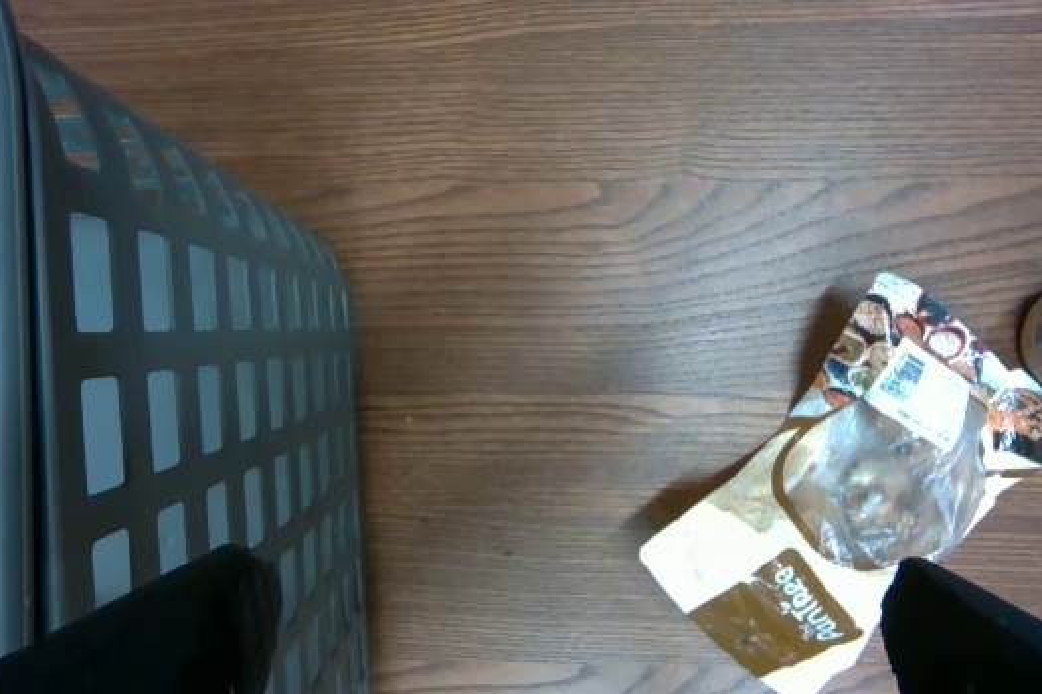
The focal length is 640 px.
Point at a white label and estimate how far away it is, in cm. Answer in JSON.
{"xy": [920, 394], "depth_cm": 31.9}
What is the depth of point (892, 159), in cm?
36.1
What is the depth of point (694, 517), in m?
0.33
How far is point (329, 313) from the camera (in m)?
0.32
